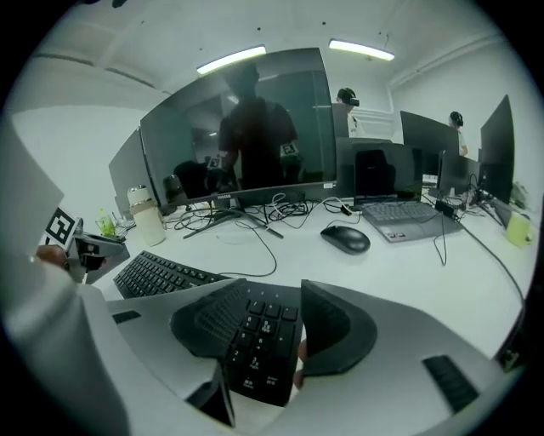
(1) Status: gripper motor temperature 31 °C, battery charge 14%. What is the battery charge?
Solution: The battery charge is 14%.
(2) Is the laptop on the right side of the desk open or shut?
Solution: The laptop is open.
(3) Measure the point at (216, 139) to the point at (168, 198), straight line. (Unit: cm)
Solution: About 30 cm
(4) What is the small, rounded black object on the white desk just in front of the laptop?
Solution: A computer mouse.
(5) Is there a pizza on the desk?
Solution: No, there isn't.
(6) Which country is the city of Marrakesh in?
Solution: Morocco.
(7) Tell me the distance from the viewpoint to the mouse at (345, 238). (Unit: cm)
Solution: About 22 cm
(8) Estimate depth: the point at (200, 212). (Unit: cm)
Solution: About 59 cm
